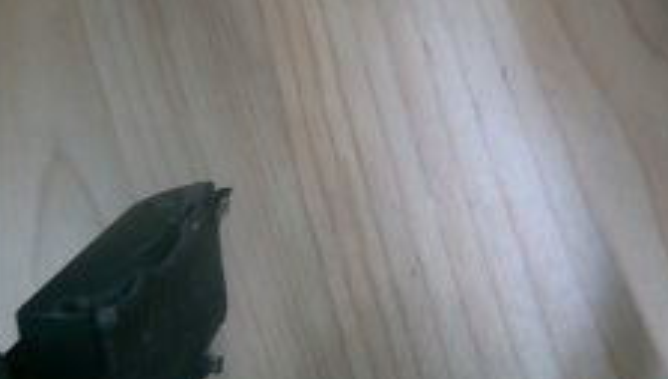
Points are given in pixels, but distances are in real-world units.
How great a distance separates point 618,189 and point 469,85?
0.038m

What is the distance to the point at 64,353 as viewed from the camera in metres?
0.065

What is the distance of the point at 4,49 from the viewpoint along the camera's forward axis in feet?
0.490

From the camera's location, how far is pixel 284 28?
145mm

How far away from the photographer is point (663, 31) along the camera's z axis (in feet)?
0.449

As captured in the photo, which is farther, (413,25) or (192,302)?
(413,25)

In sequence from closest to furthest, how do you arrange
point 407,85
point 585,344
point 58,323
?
point 58,323, point 585,344, point 407,85

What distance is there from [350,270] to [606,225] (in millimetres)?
51

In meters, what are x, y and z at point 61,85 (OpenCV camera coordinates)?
(-0.057, -0.022, 0.145)

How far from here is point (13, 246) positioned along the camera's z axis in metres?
0.133

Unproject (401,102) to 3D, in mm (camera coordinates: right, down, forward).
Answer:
(14, -18, 136)

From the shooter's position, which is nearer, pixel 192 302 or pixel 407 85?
pixel 192 302

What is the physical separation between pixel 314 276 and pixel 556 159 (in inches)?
2.12

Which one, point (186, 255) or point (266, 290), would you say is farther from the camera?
point (266, 290)

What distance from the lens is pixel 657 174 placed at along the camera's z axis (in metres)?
0.125

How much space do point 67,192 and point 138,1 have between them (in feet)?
0.152

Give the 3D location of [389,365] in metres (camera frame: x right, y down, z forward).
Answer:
(0.010, 0.032, 0.118)

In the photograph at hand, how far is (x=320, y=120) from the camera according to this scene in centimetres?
13.6

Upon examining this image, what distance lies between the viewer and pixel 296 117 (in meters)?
0.137

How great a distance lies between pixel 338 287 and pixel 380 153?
2.9cm

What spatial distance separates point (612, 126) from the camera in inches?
5.11

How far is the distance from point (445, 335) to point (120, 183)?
0.233ft

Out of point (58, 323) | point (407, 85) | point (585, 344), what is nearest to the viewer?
point (58, 323)
